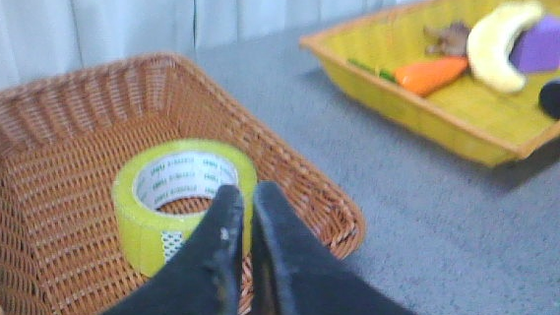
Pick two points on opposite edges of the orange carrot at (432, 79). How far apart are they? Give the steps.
Real span ~ 3.6 cm
Edges: (429, 62), (435, 90)
Apparent span = sqrt((435 - 429)**2 + (90 - 62)**2) = 29 px
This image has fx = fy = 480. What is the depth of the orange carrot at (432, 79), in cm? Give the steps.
Distance from the camera = focal length * real span / apparent span = 480 * 3.6 / 29 = 59.6 cm
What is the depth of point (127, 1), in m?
0.632
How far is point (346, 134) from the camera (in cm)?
53.9
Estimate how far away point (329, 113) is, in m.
0.576
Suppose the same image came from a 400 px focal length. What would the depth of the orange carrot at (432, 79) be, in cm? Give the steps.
Distance from the camera = focal length * real span / apparent span = 400 * 3.6 / 29 = 49.7 cm
